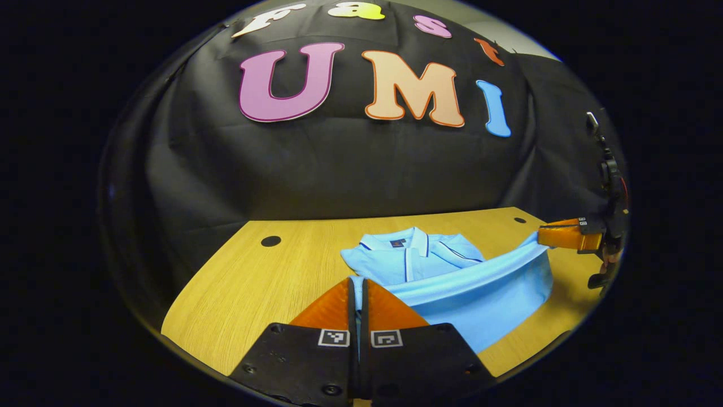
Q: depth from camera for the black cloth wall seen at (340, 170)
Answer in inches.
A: Depth: 19 in.
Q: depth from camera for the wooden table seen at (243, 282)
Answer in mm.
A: Depth: 259 mm.
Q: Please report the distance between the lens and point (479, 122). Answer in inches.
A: 18 in, roughly.
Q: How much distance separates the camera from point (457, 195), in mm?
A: Roughly 559 mm.
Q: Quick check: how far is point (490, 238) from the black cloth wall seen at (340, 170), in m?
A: approx 0.46 m
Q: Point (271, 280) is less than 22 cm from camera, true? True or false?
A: False.
